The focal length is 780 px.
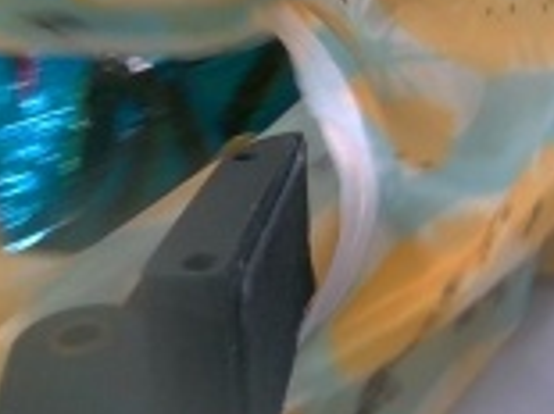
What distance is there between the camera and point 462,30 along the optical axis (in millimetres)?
114

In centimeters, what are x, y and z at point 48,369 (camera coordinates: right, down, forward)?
(-1.7, 1.3, 6.7)

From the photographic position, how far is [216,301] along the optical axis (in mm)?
70

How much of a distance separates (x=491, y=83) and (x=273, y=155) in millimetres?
40

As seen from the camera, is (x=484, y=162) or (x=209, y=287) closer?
(x=209, y=287)

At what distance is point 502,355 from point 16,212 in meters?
0.094

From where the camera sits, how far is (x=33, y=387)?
0.215 feet

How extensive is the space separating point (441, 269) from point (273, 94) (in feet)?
0.208

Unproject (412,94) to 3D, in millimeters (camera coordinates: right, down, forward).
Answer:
(20, -17, 114)

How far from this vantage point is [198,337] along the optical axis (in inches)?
2.80

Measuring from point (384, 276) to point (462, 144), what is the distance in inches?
0.89

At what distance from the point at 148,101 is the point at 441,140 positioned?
62 mm

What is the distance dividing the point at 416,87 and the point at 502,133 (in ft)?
0.048

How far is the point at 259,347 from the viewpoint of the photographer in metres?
0.075

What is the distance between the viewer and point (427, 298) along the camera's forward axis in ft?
0.344

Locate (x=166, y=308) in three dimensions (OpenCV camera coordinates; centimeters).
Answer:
(-0.9, 0.9, 7.2)

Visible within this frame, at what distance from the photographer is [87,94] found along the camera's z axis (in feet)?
0.473

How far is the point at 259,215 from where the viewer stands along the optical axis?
0.080 metres

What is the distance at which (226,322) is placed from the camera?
7.0 centimetres
